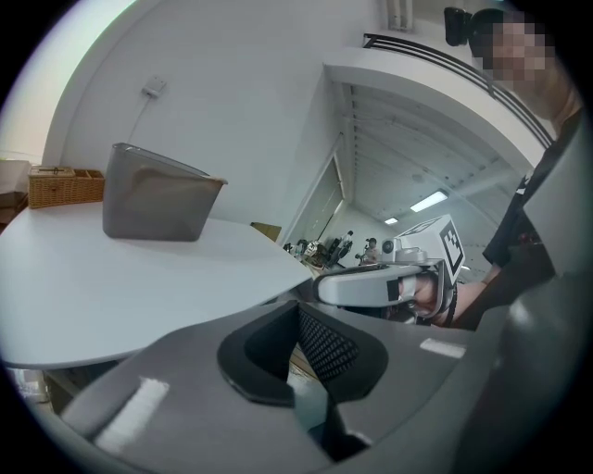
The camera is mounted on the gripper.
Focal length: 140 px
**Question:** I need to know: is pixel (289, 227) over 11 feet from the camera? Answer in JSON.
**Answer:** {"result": false}

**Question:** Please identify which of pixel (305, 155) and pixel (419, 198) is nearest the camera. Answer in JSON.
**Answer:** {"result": "pixel (305, 155)"}

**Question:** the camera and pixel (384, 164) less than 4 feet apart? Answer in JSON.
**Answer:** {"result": false}

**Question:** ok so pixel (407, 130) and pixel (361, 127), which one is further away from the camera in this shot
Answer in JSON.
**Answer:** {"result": "pixel (361, 127)"}

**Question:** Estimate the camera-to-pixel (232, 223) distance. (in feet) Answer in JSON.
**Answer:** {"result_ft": 2.8}

